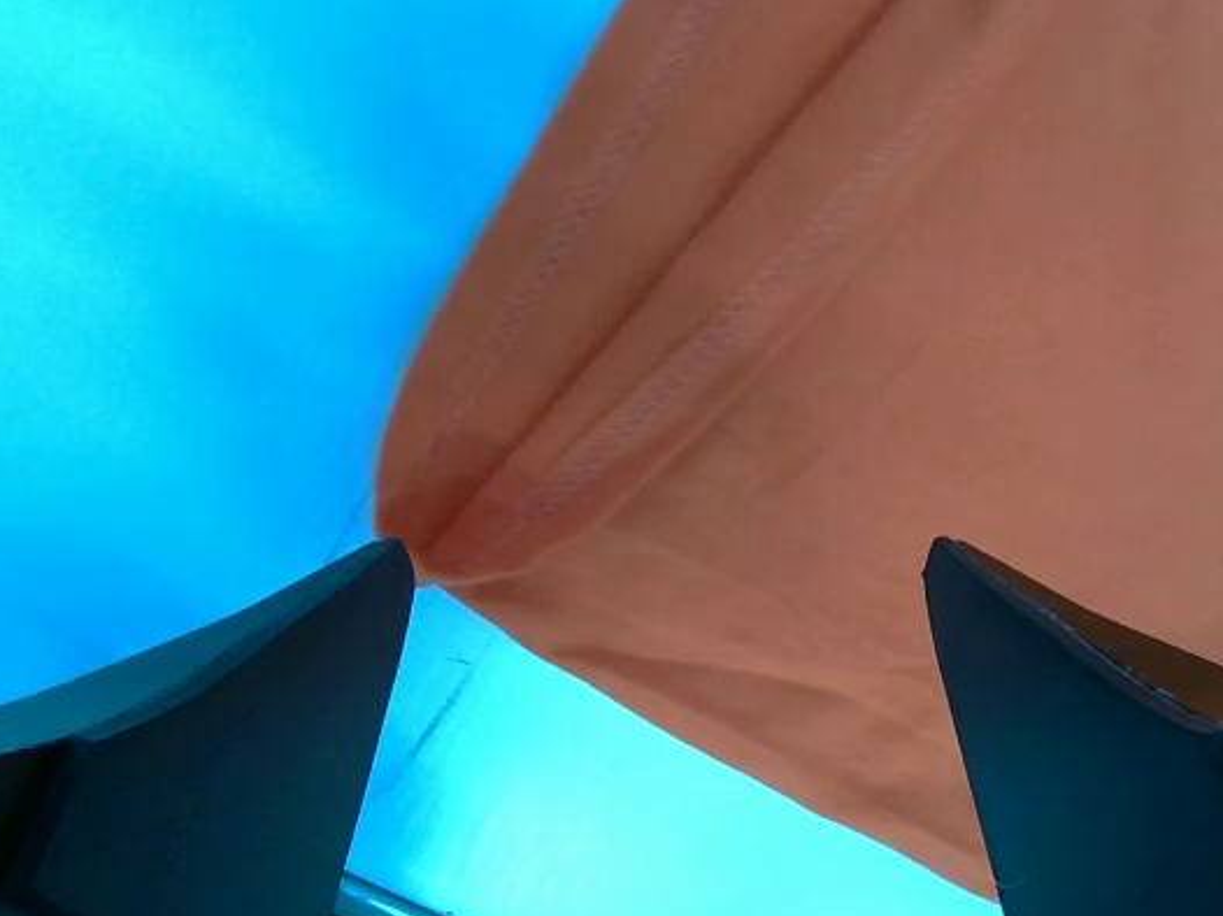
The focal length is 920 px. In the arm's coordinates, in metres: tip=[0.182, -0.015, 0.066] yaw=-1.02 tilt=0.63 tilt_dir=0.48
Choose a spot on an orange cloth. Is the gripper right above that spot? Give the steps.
Orange cloth: pixel (977, 215)
Spot straight below the gripper: (655, 469)
Gap right in the picture ≈ 0.069 m
Gap up in the picture ≈ 0.055 m
Picture right, in the arm's axes = (cos(yaw), sin(yaw)) = (cos(-1.02), sin(-1.02)) = (0.523, -0.852)
Picture up, in the arm's axes = (-sin(yaw), cos(yaw)) = (0.852, 0.523)
Move = gap right * picture right + gap up * picture up = 0.069 * (0.523, -0.852) + 0.055 * (0.852, 0.523) = (0.083, -0.030) m
New position = tip + move = (0.182, -0.015) + (0.083, -0.030) = (0.265, -0.045) m
Distance to move = sqrt(0.083^2 + (-0.030)^2) = 0.088 m
Lined up (within 0.02 m)? 0.088 >= 0.02, so no
